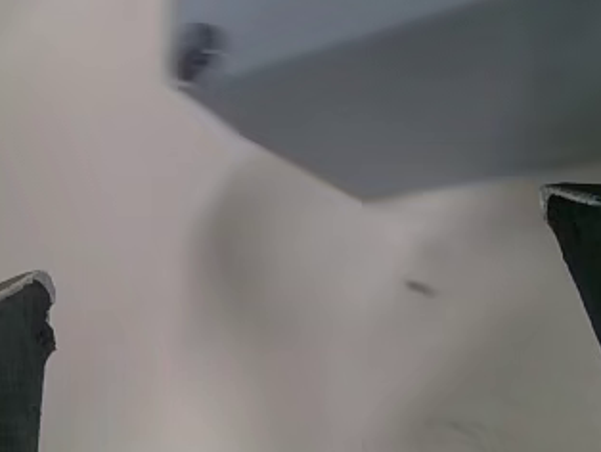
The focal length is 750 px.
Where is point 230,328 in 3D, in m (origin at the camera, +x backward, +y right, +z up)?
(-0.132, -0.012, -0.018)

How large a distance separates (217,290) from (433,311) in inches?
1.54

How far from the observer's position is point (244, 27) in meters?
0.084

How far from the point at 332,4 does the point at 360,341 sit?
60mm

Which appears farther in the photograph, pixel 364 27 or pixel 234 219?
pixel 234 219

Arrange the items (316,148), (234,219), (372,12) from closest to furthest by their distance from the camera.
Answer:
(372,12) < (316,148) < (234,219)

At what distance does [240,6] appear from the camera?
0.280 feet

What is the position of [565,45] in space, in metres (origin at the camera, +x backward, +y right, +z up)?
(-0.079, 0.027, 0.019)

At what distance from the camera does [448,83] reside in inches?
3.40

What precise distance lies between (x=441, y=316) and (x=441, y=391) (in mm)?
11

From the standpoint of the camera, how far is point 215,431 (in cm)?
12.8

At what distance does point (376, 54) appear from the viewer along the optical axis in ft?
0.263

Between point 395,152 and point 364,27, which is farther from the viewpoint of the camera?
point 395,152

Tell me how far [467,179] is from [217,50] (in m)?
0.049

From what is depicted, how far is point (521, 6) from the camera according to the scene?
72mm

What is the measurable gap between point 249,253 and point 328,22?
63 mm

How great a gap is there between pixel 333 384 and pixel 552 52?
0.064 metres

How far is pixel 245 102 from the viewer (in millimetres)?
90

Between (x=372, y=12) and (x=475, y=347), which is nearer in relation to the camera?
(x=372, y=12)

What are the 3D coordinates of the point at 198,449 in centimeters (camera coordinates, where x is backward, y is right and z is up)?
(-12.8, -1.8, -3.8)

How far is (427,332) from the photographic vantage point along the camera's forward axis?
0.386 ft

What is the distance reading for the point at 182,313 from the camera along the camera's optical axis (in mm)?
137

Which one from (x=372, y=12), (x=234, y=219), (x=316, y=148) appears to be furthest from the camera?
(x=234, y=219)
